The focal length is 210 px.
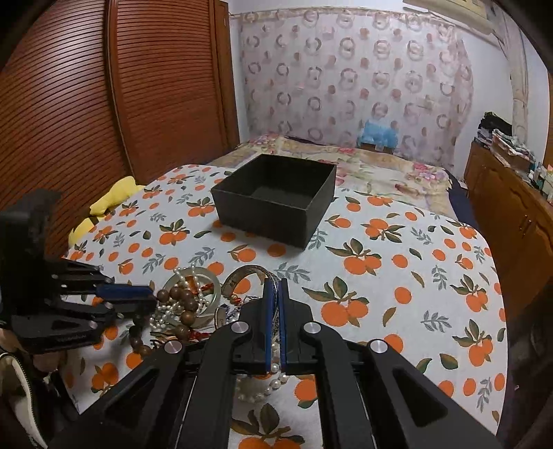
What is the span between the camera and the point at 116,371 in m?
0.131

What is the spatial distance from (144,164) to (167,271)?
85.9cm

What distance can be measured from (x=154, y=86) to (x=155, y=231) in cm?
90.1

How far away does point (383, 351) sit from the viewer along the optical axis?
2.44 inches

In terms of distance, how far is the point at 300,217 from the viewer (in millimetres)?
216

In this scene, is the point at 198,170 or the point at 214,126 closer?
the point at 198,170

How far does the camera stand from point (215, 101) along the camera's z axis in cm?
112.9

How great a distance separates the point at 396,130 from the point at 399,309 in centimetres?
201.9

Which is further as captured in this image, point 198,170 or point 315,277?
point 198,170

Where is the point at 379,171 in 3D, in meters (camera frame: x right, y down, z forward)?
(0.589, -0.351, 1.067)

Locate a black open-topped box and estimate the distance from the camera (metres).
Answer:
(277, 204), 0.220 metres

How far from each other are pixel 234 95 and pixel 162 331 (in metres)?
2.354

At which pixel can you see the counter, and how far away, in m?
(397,311), 0.173 m

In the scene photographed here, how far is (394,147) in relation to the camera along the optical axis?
62.42 inches

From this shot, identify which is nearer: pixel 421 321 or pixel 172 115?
pixel 421 321

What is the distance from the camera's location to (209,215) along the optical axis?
311 millimetres

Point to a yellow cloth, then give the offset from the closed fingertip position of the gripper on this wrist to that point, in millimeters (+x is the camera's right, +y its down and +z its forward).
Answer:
(104, 207), offset (-556, -119, 394)

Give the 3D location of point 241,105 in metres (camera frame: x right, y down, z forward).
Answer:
(-0.378, -1.406, 2.025)

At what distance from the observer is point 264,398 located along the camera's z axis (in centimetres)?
12.7

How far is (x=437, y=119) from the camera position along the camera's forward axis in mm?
1286
